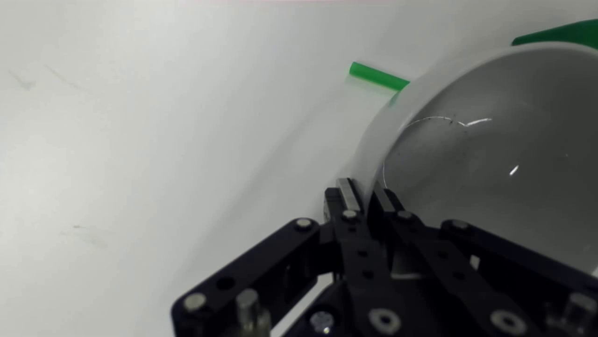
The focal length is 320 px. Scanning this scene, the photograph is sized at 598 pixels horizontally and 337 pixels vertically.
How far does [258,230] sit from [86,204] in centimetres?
11.7

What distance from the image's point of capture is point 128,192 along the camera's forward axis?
217 mm

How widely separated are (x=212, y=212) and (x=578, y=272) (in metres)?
0.193

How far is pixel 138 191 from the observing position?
0.712 ft

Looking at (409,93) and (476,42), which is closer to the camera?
(409,93)

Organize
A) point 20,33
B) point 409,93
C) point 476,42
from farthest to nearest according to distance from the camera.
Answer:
1. point 476,42
2. point 20,33
3. point 409,93

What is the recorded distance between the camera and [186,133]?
21.3 cm

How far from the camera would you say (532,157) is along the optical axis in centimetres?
20.0

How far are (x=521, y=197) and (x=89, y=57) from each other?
288 millimetres

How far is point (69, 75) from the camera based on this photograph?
0.656 ft

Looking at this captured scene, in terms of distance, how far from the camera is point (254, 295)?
0.086 m

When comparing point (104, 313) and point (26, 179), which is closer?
point (26, 179)

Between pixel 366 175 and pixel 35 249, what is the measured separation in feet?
0.742

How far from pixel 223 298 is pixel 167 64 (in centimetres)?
16.8

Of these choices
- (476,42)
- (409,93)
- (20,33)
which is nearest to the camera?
(409,93)

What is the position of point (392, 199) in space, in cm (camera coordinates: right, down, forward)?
(4.5, 1.4, 14.7)

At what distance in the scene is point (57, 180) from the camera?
0.211 meters

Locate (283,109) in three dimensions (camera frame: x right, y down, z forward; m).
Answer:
(-0.007, -0.040, 0.217)

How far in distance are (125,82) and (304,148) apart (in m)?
0.123

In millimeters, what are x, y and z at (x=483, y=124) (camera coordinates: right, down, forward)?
(122, -28, 206)

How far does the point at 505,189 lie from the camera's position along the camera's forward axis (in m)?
0.213

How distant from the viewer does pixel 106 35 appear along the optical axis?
0.198 metres
